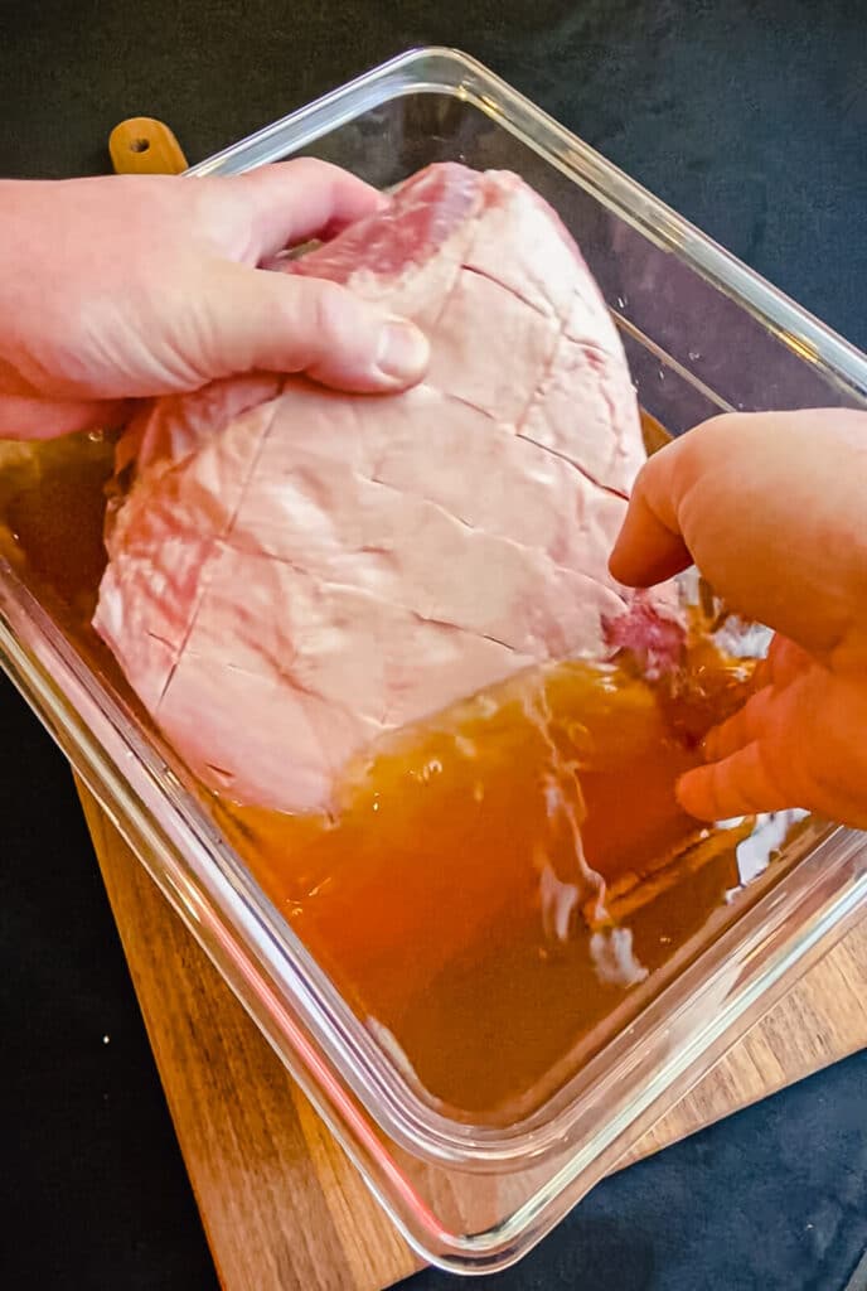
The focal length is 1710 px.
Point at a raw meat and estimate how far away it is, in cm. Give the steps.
Location: (383, 506)
Endpoints: (177, 749), (585, 269)
Size in pixels = sqrt((585 - 177)^2 + (749 - 269)^2) = 630 px
True size: about 18.5 cm
Depth = focal length * true size / size in pixels = 1710 * 18.5 / 630 = 50.2 cm
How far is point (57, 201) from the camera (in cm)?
49.3
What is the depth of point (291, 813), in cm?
51.0
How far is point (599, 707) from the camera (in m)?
0.528
